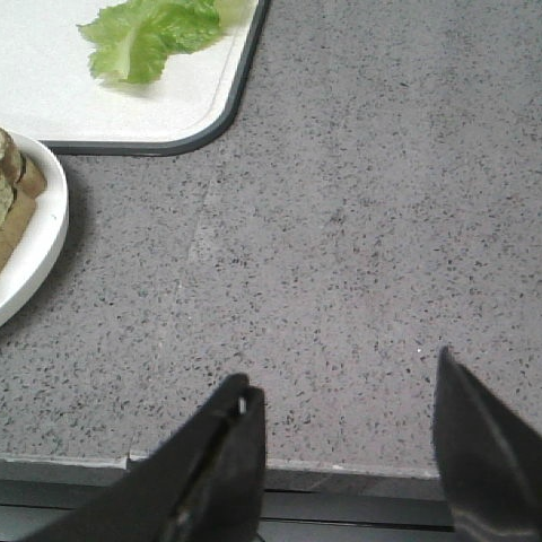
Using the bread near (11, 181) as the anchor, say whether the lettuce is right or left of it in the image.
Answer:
right
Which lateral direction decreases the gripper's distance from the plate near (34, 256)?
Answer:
left
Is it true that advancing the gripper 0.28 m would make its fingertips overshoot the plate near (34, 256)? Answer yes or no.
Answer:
yes
